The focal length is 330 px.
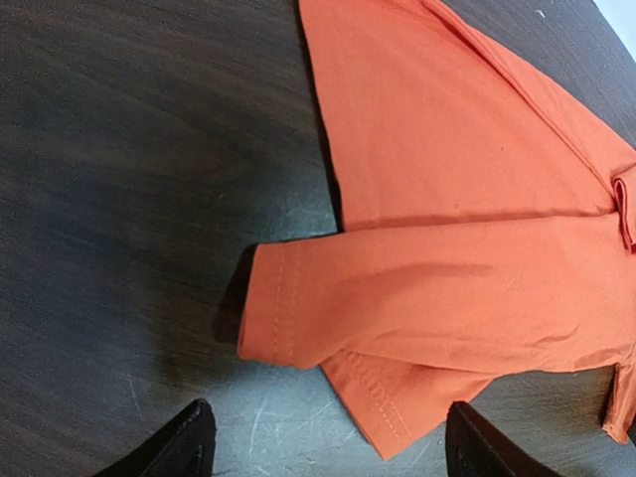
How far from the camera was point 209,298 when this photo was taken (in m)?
0.129

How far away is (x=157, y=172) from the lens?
121mm

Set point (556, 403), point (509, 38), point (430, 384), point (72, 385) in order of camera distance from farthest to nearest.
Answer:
1. point (556, 403)
2. point (509, 38)
3. point (430, 384)
4. point (72, 385)

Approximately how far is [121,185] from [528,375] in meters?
0.266

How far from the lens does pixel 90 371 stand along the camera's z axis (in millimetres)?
111

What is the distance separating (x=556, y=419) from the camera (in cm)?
21.7

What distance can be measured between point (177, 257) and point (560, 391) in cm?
29.6

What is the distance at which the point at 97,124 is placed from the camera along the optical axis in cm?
11.1

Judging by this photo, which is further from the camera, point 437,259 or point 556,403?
point 556,403

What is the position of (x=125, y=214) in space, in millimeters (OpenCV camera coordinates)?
(-80, -14, 117)

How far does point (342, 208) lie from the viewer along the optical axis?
145mm

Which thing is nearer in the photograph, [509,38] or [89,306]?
[89,306]

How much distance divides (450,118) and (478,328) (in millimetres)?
119

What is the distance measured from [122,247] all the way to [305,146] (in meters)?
0.088

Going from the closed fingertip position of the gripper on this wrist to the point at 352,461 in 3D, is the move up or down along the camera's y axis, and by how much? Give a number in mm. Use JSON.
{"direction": "down", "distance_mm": 58}

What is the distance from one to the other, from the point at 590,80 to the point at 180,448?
1.377ft

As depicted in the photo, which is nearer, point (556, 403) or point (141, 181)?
point (141, 181)

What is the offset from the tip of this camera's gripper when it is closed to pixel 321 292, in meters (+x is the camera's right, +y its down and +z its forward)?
(-0.003, -0.035, 0.042)

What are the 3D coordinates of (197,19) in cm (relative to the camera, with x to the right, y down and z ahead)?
(-6.0, -10.7, 12.4)

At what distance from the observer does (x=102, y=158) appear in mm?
113

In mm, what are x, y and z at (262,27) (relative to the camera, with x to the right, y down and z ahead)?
(-30, -106, 134)

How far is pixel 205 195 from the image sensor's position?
12.8 centimetres

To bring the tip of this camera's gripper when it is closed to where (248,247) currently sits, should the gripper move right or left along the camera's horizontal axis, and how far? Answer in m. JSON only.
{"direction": "left", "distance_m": 0.033}

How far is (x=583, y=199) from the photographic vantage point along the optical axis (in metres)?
0.221

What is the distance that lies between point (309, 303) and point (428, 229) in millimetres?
69

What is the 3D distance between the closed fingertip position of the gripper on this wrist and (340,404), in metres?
0.059

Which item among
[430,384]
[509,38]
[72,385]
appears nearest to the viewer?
[72,385]
